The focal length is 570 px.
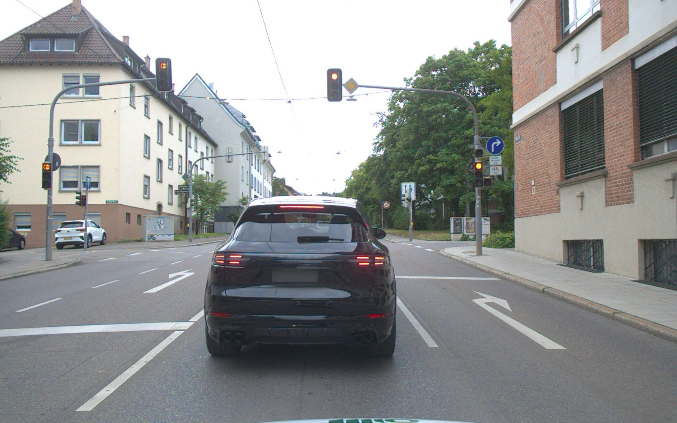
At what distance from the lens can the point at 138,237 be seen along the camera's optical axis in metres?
40.3

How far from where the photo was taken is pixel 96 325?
7910 mm

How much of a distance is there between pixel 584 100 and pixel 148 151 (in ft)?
112

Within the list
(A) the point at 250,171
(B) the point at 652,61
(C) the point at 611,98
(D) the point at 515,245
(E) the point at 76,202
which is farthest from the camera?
(A) the point at 250,171

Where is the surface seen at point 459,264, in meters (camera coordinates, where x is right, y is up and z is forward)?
(3.60, -1.66, 17.67)

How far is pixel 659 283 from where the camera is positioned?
11.2m

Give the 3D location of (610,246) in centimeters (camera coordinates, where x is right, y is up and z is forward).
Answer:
(622, -85, 1330)

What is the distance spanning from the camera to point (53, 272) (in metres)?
16.5

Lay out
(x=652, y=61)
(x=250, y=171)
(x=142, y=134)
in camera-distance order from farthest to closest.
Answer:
(x=250, y=171), (x=142, y=134), (x=652, y=61)

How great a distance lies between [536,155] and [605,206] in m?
4.75

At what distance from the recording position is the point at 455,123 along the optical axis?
156ft

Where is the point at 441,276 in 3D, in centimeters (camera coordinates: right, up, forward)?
(239, -160, 1394)

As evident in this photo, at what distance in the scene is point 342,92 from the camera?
63.0ft

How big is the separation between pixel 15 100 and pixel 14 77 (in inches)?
58.6

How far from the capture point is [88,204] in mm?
36585

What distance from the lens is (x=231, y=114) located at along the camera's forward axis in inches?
2687

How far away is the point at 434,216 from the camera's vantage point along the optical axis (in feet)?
177

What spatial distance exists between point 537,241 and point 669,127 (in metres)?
7.28

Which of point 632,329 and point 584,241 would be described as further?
point 584,241

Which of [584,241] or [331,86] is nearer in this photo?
[584,241]

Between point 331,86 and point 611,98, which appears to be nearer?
point 611,98

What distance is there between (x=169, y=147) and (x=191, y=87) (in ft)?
73.3

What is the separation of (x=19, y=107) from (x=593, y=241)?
36.1 meters
